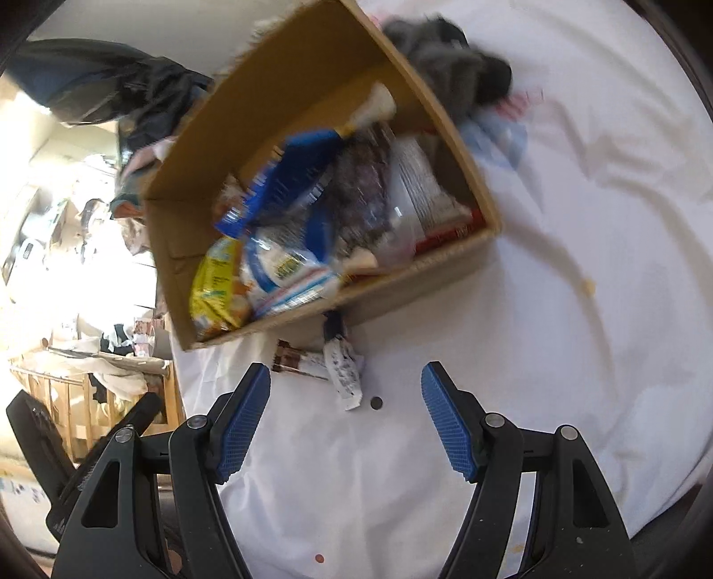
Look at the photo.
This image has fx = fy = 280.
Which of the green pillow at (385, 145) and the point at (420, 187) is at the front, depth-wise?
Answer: This photo doesn't show any green pillow.
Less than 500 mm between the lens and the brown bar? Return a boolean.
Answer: True
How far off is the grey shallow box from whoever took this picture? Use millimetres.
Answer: I'd need a view that shows the grey shallow box, and this one doesn't.
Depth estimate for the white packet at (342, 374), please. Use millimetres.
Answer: 199 mm, roughly.
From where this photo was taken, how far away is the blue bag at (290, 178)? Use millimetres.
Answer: Roughly 171 mm from the viewpoint.
